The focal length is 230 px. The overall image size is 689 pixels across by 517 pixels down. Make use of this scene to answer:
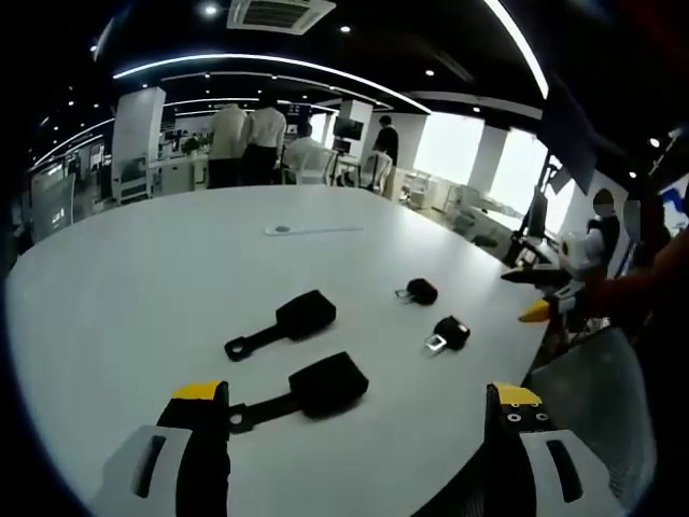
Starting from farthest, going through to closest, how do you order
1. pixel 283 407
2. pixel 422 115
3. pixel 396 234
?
pixel 422 115 > pixel 396 234 > pixel 283 407

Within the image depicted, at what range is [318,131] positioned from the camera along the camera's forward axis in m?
5.457

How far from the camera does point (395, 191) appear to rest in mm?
4094

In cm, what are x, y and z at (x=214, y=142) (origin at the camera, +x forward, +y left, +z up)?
(185.6, 154.2, 146.4)

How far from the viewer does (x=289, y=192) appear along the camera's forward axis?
3.037 feet

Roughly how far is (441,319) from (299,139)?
2706mm

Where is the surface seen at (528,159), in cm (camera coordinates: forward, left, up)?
(318.2, -353.1, 234.2)

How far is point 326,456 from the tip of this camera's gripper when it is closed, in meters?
0.132

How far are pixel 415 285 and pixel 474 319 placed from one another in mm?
143

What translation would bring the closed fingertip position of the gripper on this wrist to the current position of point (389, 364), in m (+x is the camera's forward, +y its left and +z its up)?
(0.168, -0.043, -0.060)

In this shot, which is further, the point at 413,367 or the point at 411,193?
the point at 411,193

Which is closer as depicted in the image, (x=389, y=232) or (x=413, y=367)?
(x=413, y=367)

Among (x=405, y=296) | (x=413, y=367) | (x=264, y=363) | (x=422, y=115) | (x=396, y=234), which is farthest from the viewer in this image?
(x=422, y=115)

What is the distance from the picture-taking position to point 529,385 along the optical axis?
0.859 ft

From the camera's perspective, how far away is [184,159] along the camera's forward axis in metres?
2.054

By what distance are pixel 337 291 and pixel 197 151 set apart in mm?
3220

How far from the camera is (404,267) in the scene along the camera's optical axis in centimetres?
52.7

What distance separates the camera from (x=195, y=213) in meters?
0.575

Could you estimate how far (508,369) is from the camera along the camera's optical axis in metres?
0.299

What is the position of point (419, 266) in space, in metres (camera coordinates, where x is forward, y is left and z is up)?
(0.552, -0.162, 0.021)

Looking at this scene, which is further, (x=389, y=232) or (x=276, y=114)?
(x=276, y=114)

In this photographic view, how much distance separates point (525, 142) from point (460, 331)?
5.187 m

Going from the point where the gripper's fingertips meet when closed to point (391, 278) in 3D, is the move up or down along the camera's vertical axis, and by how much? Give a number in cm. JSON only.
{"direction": "up", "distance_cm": 5.2}

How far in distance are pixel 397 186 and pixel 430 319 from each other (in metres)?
4.154

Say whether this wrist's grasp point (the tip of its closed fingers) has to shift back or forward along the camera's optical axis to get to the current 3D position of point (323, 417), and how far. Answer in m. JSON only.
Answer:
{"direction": "forward", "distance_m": 0.090}

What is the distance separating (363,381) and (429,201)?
4536 mm

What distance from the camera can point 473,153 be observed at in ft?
13.345
